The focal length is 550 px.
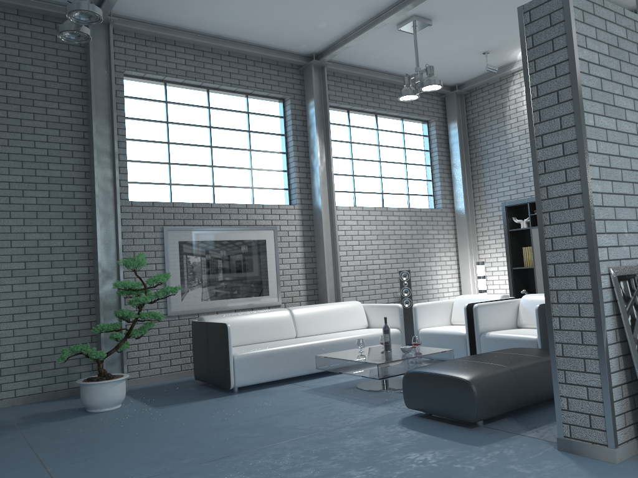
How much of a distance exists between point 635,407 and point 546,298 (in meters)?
0.71

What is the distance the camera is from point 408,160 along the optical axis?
29.2 feet

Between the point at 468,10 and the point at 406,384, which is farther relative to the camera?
the point at 468,10

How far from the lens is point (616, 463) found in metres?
2.75

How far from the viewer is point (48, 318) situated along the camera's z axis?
5.51 metres

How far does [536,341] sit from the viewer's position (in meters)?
4.90

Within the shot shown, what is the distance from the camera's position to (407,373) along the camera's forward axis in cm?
393

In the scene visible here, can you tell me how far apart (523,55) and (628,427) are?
209cm

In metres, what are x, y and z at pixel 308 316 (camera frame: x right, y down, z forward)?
(-0.13, 0.89, 6.36)

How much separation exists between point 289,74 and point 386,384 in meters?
4.44

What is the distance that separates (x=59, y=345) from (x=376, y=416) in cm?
341

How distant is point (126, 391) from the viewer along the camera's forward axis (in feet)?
18.3

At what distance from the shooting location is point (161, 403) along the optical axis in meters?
4.95

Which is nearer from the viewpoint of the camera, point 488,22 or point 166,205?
point 166,205

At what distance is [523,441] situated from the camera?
10.5 ft

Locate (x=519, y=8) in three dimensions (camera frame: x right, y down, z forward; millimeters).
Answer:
(1151, -1326, 3174)

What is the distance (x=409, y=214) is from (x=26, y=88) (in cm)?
536

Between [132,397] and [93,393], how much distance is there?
647 mm

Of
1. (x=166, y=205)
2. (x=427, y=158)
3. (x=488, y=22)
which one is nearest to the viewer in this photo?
(x=166, y=205)

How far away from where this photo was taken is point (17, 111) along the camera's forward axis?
18.2 feet

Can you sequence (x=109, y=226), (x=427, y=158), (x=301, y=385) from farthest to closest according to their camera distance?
(x=427, y=158) → (x=109, y=226) → (x=301, y=385)

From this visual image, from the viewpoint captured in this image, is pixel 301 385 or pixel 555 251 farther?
pixel 301 385

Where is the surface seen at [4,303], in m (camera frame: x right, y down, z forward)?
(-3.02, 0.62, 5.31)
